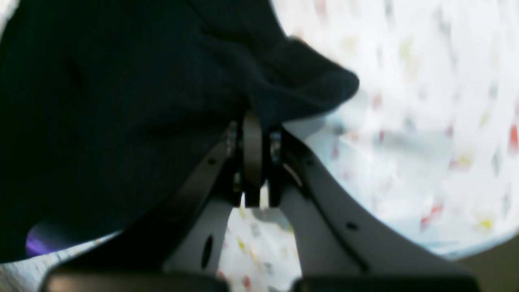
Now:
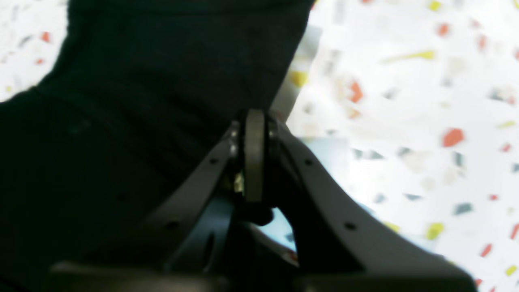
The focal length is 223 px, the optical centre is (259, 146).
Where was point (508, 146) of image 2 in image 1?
out of view
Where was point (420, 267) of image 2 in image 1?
on the gripper
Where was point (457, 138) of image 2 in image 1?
out of view
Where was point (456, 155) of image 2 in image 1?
out of view
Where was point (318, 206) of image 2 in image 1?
on the gripper
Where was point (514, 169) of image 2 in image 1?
out of view
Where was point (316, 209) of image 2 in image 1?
on the gripper
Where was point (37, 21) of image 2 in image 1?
out of view
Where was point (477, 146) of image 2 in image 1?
out of view
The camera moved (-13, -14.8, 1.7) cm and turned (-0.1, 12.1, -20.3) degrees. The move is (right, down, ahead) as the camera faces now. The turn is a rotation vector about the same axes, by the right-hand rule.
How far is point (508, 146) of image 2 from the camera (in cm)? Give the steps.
Match in image 1: out of view, so can't triangulate
Estimated depth ≈ 12.6 cm
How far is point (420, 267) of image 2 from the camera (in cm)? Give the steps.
Match in image 1: it moves with the camera, so can't triangulate
Estimated depth ≈ 4.6 cm
